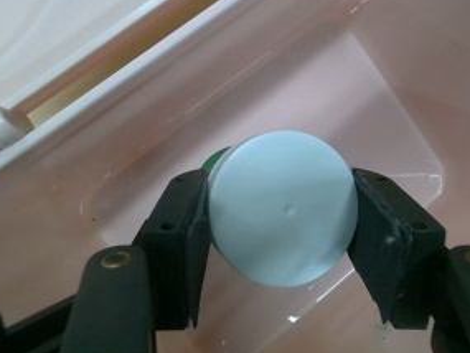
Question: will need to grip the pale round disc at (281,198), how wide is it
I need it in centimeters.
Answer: 3.8 centimeters.

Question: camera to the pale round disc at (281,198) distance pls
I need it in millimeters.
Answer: 92 millimeters.

